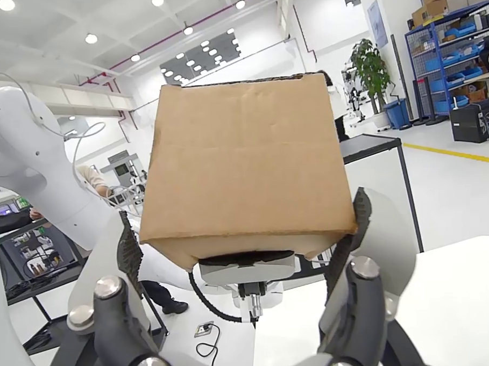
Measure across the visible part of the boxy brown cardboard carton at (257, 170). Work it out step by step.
True size ≈ 7.6 cm
Opposite edges: (146, 179), (343, 164)
Size in the image = √((343 - 146)² + (179 - 164)²) = 198 px
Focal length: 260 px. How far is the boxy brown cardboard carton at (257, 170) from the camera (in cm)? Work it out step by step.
Distance from the camera = focal length · true size / size in the image = 260 · 7.6 / 198 = 10.0 cm
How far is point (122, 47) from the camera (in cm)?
549.8
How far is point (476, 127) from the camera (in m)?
2.964
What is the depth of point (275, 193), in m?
0.096
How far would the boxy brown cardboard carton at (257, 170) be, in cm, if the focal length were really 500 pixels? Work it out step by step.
Distance from the camera = focal length · true size / size in the image = 500 · 7.6 / 198 = 19.2 cm
